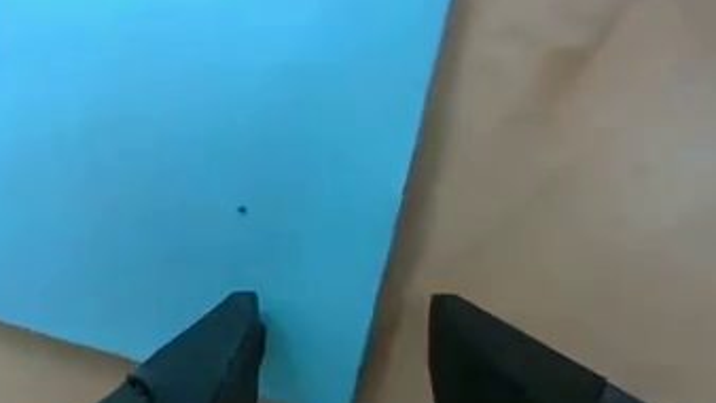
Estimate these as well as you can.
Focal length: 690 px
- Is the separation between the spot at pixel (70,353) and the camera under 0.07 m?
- No
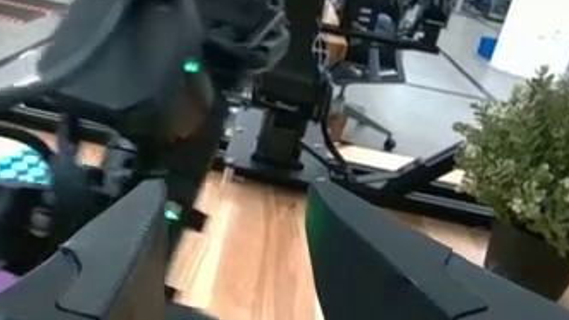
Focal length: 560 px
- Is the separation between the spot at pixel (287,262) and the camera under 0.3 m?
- No
